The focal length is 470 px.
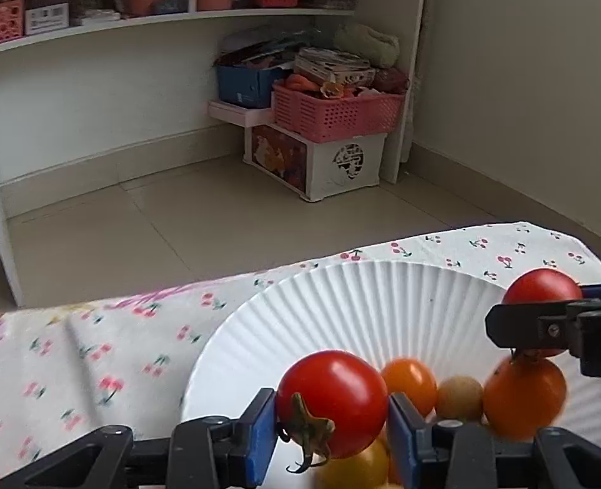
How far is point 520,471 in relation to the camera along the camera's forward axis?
8.3cm

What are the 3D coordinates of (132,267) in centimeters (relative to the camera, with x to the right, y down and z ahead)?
(-33.5, 4.0, 88.7)

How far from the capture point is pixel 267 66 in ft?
3.591

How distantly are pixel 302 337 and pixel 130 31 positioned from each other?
1.081 meters

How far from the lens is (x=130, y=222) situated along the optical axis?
1.027m

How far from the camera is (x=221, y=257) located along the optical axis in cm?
93.0

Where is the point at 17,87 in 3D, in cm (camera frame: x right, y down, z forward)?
(-67.2, -38.7, 91.6)

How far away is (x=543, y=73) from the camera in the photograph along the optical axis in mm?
907

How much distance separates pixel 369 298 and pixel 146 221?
87.8 centimetres

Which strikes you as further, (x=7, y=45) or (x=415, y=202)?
(x=415, y=202)

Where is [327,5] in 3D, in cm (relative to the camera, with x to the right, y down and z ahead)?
(6.0, -63.5, 112.1)

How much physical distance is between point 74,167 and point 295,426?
1164mm

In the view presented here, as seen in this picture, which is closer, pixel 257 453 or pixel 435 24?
pixel 257 453

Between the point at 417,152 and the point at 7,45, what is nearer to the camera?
the point at 7,45

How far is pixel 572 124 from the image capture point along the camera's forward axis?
891 mm

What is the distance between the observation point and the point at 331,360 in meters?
0.142

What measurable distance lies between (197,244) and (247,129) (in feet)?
1.491

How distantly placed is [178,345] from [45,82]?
100.2 cm

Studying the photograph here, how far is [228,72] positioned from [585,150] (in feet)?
2.956

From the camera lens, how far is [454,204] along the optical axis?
1.169m

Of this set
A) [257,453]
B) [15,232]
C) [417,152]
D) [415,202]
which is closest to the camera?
[257,453]

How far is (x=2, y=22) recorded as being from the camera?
69.8cm

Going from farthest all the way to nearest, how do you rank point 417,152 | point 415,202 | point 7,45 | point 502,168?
point 417,152 → point 415,202 → point 502,168 → point 7,45
